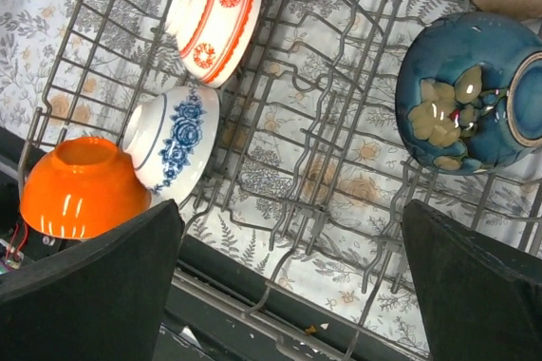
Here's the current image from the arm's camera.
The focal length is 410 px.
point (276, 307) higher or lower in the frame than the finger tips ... lower
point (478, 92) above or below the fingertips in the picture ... above
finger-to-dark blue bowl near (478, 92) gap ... 167 mm
